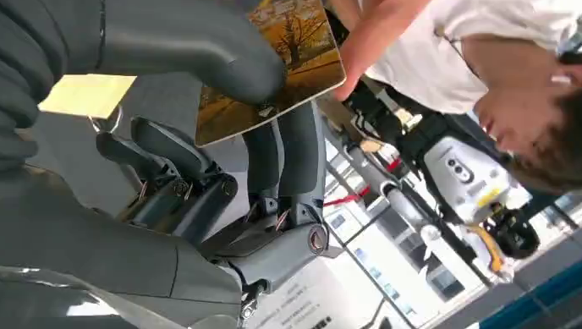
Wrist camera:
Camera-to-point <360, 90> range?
1.79 m

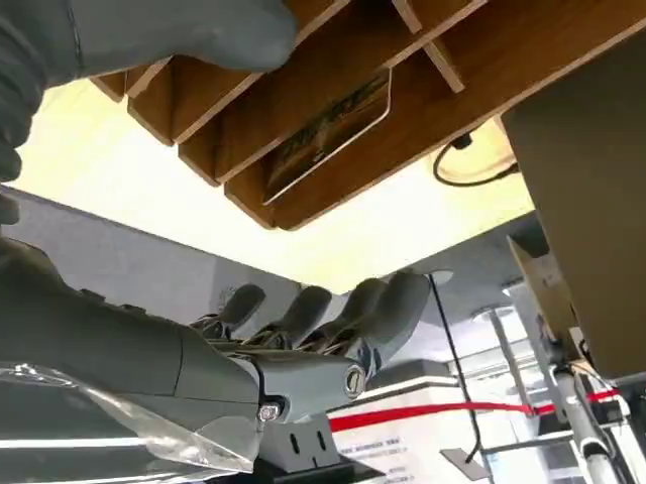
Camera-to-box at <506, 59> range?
0.16 m

